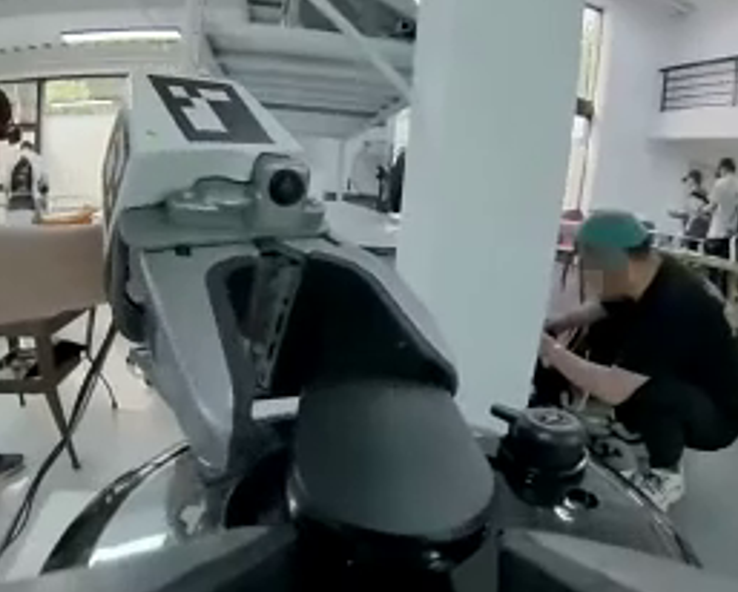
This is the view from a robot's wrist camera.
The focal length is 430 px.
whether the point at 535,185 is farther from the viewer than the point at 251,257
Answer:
Yep.
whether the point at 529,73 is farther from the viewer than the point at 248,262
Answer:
Yep.
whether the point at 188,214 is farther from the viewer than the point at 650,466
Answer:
Nope.
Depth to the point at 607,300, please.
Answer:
About 1.192 metres.
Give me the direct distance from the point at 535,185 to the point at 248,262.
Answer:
About 0.652 metres.
